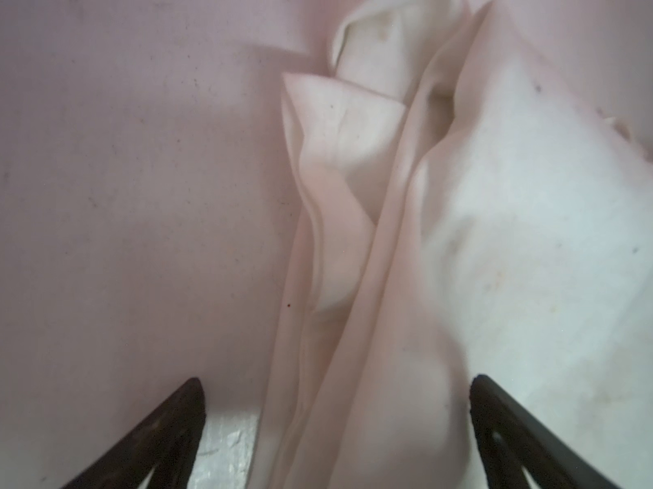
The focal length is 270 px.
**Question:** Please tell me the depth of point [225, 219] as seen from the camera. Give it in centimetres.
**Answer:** 10.3 centimetres

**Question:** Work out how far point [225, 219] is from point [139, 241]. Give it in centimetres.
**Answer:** 2.8 centimetres

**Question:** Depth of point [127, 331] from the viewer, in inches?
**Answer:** 3.7 inches

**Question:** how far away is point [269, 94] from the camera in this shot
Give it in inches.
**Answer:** 4.2 inches

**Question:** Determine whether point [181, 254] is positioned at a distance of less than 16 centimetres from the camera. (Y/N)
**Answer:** Y

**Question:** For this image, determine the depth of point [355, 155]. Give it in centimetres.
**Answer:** 9.8 centimetres

